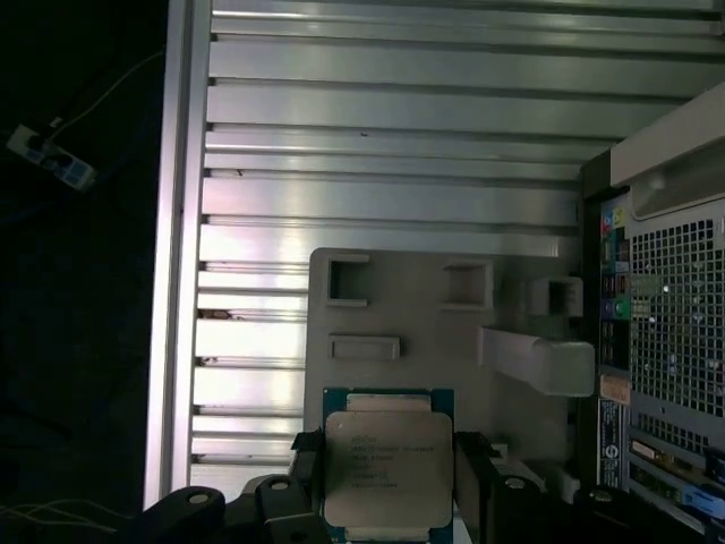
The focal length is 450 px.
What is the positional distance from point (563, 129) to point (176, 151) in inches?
13.14

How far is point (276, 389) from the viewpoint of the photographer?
37.1cm

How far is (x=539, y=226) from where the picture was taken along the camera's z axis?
38.4 cm

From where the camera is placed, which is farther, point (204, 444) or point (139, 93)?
point (139, 93)

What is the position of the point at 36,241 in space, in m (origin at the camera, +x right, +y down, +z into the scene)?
(-0.865, -0.095, 1.177)

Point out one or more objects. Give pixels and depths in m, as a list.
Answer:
- grey moulded plastic tray [453, 367]: 0.369 m
- small square silver-lidded cpu [387, 455]: 0.144 m

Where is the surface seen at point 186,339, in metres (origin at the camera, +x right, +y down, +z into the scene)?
(-0.146, 0.051, 0.370)

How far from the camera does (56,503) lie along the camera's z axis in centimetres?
116.3

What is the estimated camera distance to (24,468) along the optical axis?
1.16 m

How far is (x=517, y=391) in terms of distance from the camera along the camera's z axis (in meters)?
0.37

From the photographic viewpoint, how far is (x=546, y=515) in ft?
0.32

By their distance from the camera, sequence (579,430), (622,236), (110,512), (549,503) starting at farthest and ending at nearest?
(110,512) → (579,430) → (622,236) → (549,503)

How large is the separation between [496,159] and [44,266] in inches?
48.93

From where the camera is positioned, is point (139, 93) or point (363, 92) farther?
point (139, 93)

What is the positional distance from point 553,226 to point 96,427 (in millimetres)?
1244

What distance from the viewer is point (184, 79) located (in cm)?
38.2

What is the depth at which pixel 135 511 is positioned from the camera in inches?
45.79

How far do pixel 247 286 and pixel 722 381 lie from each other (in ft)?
1.07
